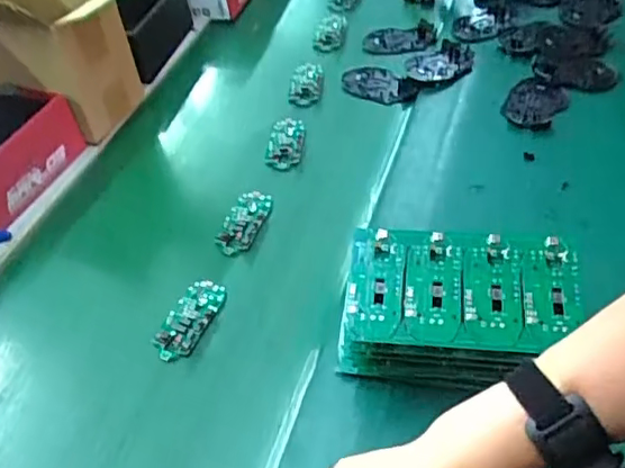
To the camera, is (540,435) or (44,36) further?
(44,36)

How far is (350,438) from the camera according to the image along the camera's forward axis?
554 mm

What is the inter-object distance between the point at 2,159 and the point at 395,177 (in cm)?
45.8

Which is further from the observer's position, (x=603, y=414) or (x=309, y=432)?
(x=309, y=432)

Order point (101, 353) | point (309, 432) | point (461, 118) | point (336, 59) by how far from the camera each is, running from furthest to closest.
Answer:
point (336, 59) → point (461, 118) → point (101, 353) → point (309, 432)

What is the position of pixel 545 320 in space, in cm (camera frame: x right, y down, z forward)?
(18.6, 6.8, 51.1)

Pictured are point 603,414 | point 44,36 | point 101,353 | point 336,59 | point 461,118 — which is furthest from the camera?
point 336,59

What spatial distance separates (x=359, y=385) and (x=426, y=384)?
2.39 inches

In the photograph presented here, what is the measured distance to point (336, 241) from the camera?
2.730 ft

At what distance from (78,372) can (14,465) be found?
10.0cm

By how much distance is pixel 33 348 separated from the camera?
646 millimetres

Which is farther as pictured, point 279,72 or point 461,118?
point 279,72

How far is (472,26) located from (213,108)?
16.06 inches

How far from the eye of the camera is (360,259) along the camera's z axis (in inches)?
21.86

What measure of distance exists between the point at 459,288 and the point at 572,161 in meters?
0.367

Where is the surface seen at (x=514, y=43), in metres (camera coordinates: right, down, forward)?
(0.290, -0.274, 0.925)

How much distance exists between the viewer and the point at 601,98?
0.871 m

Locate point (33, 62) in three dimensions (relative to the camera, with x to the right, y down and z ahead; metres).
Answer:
(-0.333, -0.204, 0.766)

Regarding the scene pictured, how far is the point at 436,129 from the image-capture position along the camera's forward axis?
0.820 metres

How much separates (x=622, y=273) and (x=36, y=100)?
0.751m

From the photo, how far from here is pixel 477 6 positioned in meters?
0.995

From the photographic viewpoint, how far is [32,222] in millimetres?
749

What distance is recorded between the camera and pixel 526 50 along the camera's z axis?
91.6cm
